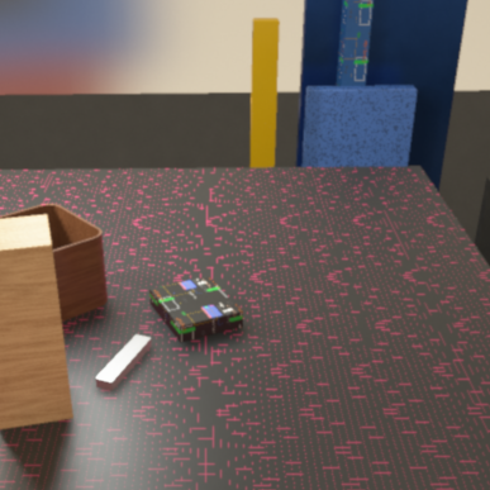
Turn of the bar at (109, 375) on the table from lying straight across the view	70 degrees
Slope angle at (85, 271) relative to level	90 degrees
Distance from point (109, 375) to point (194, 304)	18.2 centimetres
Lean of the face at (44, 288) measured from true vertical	0 degrees
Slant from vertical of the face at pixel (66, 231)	0 degrees
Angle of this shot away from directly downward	65 degrees
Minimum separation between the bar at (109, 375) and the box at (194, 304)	3.8 centimetres
